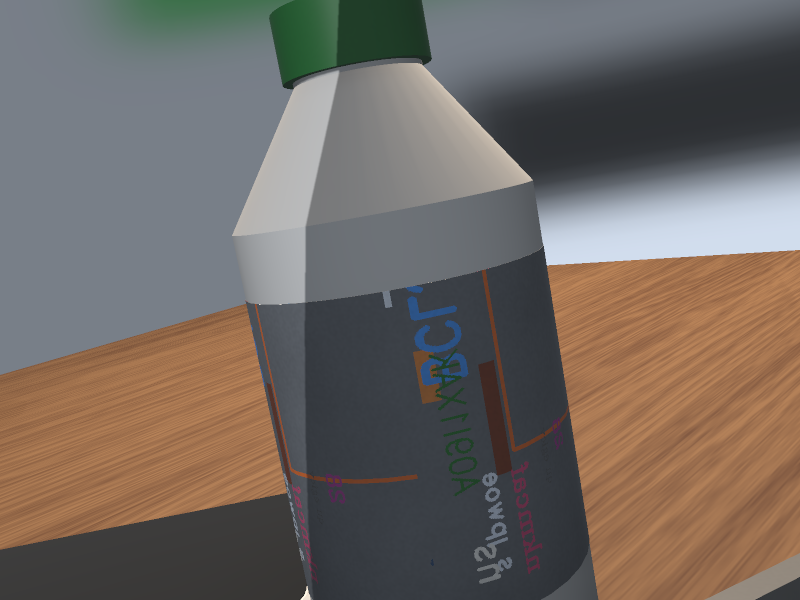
how far is point (614, 389) from the bottle seen at (406, 328) in real life
A rough figure will do. -> 20 cm
How much farther from the viewer is point (614, 389) than point (523, 440)? A rough figure will do. -> 17 cm
What distance is the bottle seen at (406, 328) from the camera at? A rough figure will do. -> 13 cm
Please tell me the depth of point (406, 554) as seen from the camera. A rough figure will do. -> 14 cm
Let me check the distance from point (365, 392) to point (406, 554). A rough figure will do. -> 3 cm
Find the depth of point (365, 392). A rough figure will do. -> 14 cm
Tell me the distance from the viewpoint to point (508, 507). A rough figure will do. -> 14 cm
Give the depth of point (443, 298) relative to the camera. A rough figure will do. -> 13 cm
